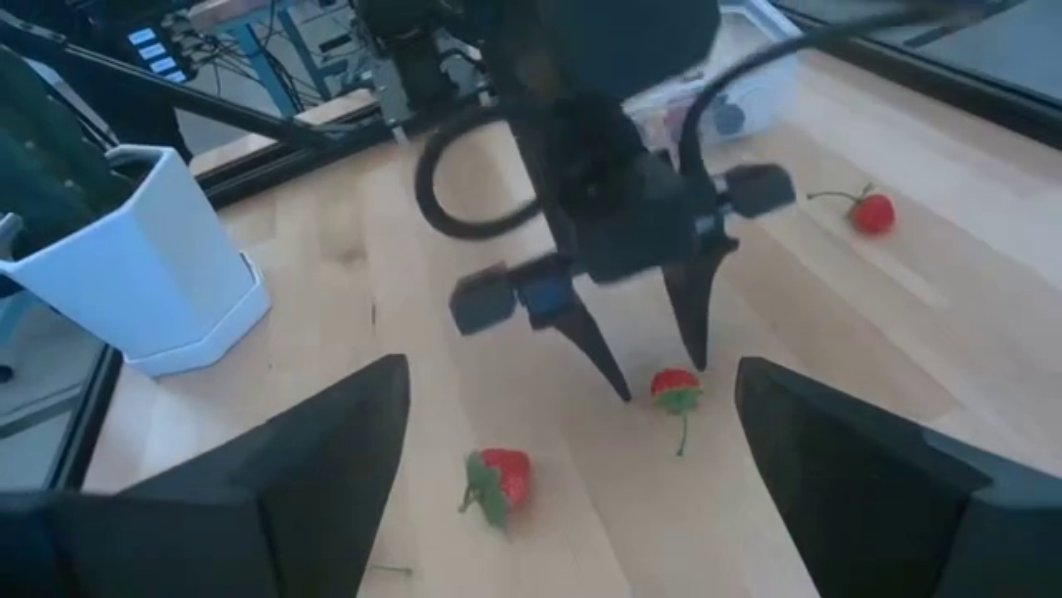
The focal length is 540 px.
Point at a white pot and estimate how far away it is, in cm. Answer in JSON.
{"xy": [145, 276], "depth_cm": 36.9}
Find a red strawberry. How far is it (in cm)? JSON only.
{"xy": [872, 215], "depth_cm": 34.7}
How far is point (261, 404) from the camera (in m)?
0.392
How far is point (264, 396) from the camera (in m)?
0.398
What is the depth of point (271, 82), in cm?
191.9
